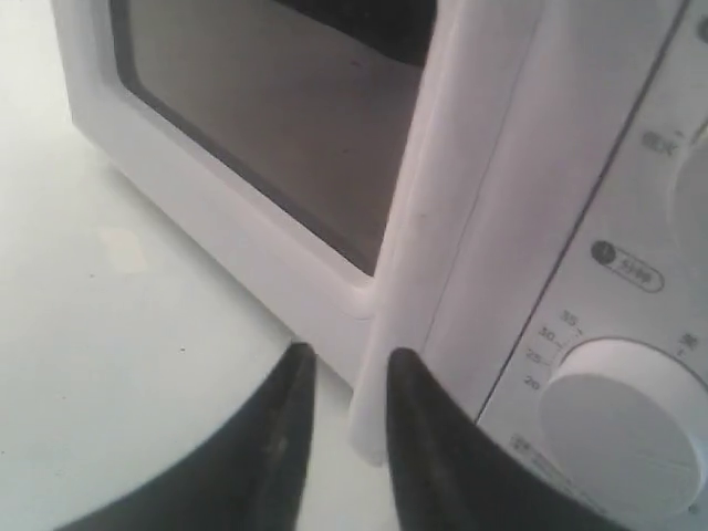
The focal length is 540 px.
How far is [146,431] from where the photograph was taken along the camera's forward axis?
23.9 cm

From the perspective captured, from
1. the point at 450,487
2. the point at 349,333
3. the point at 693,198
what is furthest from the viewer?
the point at 349,333

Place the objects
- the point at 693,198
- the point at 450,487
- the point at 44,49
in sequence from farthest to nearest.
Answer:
the point at 44,49 > the point at 693,198 > the point at 450,487

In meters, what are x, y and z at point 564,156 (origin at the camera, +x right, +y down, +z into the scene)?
(0.050, -0.021, 0.130)

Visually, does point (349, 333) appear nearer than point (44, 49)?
Yes

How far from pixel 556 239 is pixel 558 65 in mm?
43

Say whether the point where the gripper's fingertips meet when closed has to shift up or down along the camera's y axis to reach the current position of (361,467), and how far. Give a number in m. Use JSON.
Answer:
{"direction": "down", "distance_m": 0.067}

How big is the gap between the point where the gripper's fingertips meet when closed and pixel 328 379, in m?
0.161

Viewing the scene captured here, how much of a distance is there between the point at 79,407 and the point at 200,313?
0.246 ft

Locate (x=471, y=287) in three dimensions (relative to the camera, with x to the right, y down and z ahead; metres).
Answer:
(0.034, 0.013, 0.158)

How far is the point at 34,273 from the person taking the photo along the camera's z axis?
0.984ft

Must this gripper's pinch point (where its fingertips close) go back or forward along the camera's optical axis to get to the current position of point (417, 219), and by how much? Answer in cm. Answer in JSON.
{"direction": "forward", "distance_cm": 2.8}

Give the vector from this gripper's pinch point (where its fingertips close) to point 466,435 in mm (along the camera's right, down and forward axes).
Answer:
(18, -3, -38)

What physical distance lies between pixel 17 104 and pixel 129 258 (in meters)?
0.214

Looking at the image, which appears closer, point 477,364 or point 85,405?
point 477,364

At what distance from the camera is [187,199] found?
1.004ft

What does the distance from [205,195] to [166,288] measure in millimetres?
60

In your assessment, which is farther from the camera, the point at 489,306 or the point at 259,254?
the point at 259,254

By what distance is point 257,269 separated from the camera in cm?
27.9

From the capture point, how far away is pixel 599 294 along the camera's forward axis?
0.458ft

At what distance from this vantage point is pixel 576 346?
0.485 feet

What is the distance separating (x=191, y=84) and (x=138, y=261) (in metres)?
0.109

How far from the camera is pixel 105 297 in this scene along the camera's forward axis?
29.5 cm

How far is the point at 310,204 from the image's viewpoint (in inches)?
9.70

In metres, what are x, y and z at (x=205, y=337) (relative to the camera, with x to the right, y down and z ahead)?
(-0.077, 0.049, 0.285)

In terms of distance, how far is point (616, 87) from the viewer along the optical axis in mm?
120
